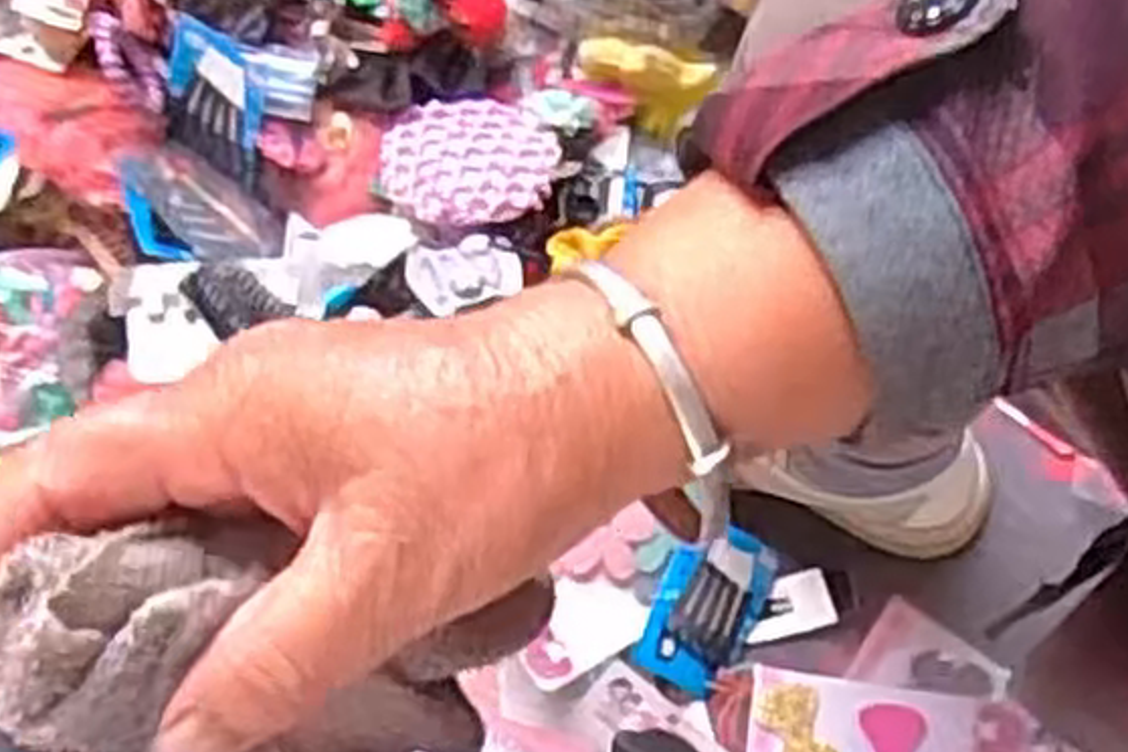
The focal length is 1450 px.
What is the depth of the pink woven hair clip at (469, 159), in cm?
82.1
